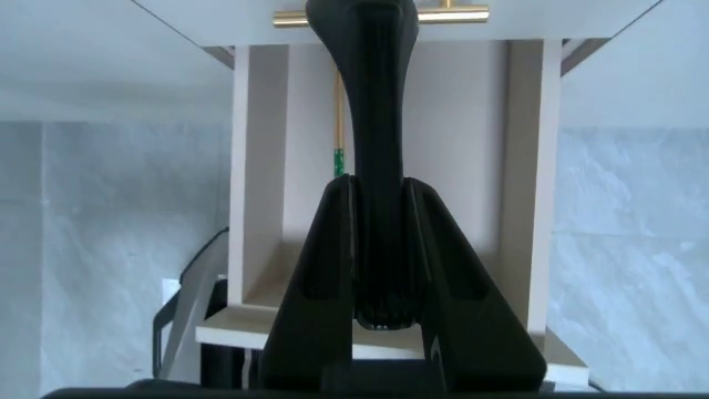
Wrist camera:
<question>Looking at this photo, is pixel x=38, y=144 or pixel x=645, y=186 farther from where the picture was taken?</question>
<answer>Pixel x=38, y=144</answer>
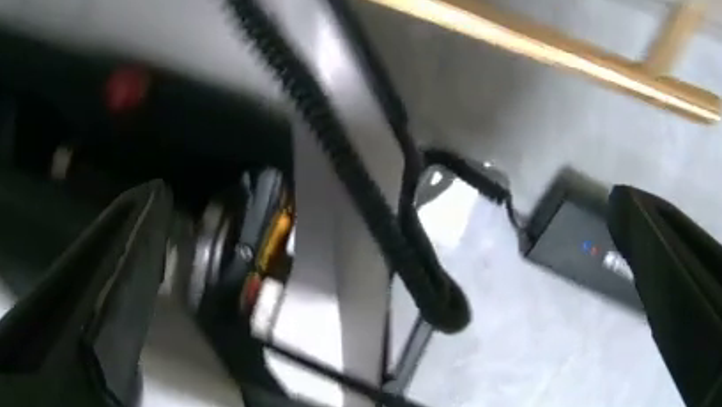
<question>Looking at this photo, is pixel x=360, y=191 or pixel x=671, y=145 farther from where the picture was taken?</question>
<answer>Pixel x=671, y=145</answer>
